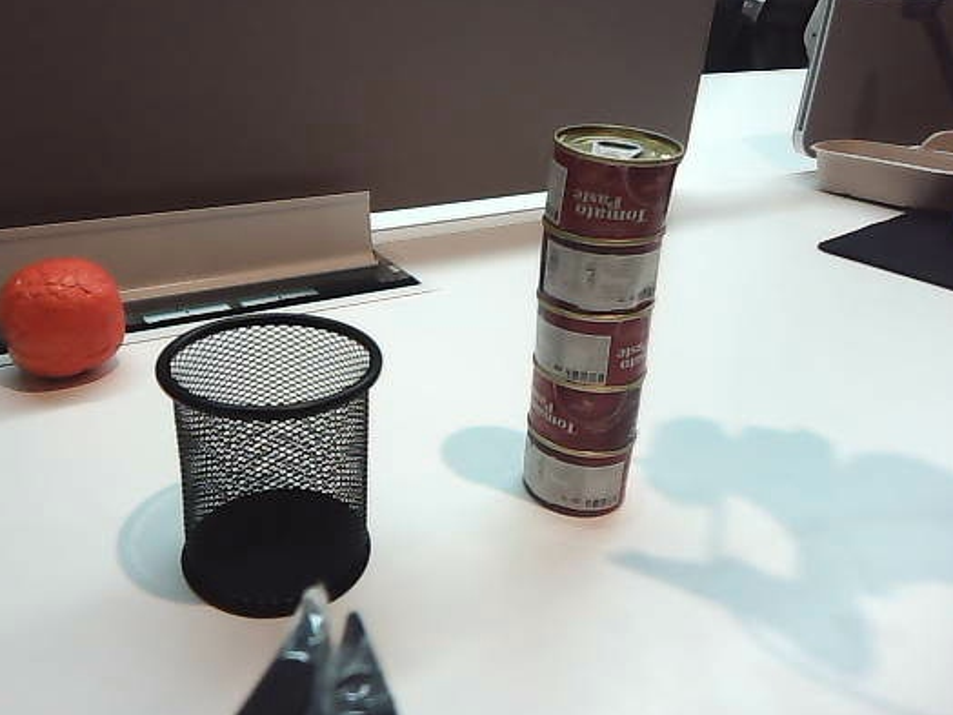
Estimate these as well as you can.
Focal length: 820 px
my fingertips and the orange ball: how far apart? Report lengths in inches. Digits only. 17.1
